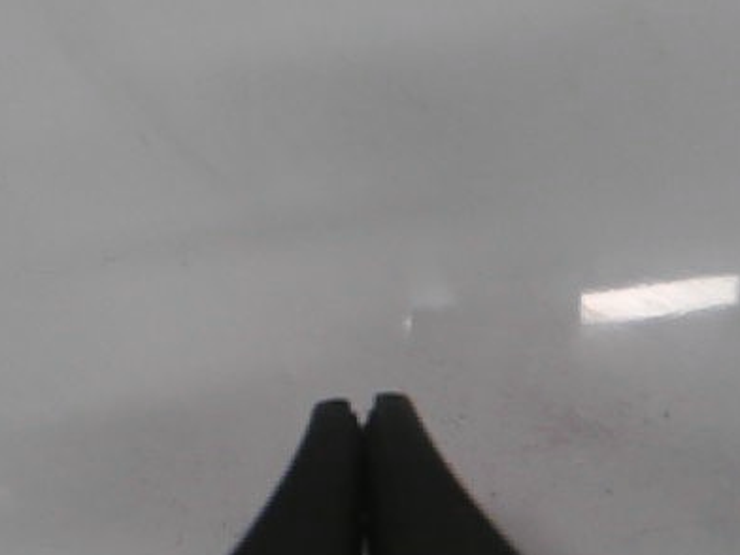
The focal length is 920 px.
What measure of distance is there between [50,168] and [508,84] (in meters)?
0.10

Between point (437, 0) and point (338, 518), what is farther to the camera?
point (437, 0)

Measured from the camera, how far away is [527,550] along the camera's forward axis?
18.7 centimetres

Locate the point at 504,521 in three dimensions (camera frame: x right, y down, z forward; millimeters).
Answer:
(27, 48, 188)

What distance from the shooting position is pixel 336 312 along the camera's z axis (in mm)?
190

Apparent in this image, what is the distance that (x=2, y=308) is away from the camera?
200 mm

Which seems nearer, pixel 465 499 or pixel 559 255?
pixel 465 499

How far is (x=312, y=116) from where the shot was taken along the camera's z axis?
0.612 ft

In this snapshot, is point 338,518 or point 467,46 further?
point 467,46

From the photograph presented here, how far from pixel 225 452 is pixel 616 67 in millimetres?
111

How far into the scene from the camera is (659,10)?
0.571 feet

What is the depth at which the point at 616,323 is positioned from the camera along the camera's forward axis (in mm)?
181

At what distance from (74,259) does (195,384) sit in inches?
1.46

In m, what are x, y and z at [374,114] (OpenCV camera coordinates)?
(0.001, -0.033, 0.184)

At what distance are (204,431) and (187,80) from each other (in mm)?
73

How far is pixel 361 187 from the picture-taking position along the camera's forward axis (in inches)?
7.33

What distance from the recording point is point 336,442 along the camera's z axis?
0.10m

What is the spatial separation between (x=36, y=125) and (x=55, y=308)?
1.55 inches

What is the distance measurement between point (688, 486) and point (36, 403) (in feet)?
0.44

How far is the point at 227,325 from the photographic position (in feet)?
0.64

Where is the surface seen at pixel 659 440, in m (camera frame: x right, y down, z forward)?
(0.056, 0.031, 0.181)
